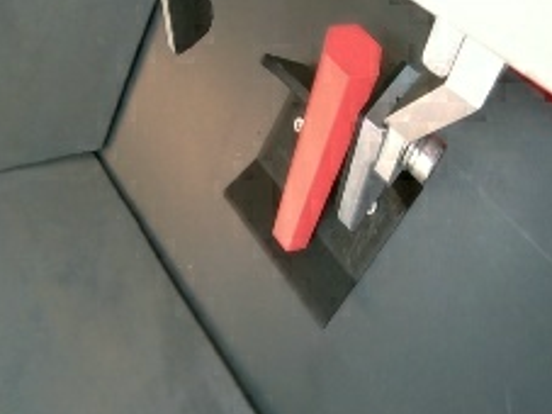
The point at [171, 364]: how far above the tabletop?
1.5 inches
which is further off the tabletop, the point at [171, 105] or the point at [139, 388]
the point at [139, 388]
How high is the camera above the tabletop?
12.1 inches
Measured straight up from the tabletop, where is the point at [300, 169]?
3.0 inches
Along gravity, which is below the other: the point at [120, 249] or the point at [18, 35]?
the point at [120, 249]
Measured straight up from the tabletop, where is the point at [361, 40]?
3.9 inches
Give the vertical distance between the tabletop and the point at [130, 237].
0.6 inches
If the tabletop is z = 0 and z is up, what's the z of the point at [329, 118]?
4.0 inches
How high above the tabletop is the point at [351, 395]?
0.0 inches
